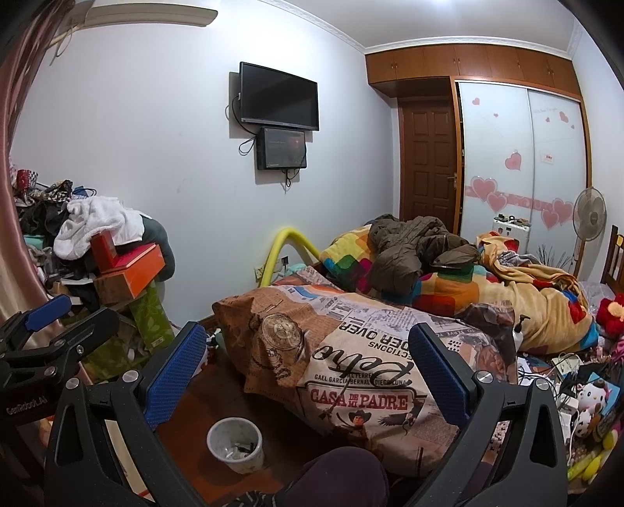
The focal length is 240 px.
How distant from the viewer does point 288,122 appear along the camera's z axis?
1480mm

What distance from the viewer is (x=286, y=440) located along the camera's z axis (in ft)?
2.448

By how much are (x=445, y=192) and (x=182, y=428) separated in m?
3.361

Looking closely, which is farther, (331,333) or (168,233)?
(168,233)

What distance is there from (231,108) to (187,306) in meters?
1.269

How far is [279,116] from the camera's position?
141.6 cm

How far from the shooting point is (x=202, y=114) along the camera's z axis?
112.1 cm

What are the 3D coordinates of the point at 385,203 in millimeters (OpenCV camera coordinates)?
(1065, -716, 2989)

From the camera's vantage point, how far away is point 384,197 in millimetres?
2933

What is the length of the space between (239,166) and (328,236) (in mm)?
1093

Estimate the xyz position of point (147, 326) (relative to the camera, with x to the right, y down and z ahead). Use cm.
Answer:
(-58.8, 25.4, 73.5)

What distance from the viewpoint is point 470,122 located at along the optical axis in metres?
1.657

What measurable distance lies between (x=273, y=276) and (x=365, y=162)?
163.9 cm

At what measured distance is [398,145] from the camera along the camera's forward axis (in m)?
2.847

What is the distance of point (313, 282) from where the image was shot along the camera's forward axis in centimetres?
112.2

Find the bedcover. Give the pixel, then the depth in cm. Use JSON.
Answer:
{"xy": [351, 374], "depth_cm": 56.2}

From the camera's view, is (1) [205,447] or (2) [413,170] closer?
(1) [205,447]

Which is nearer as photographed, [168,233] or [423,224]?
[423,224]
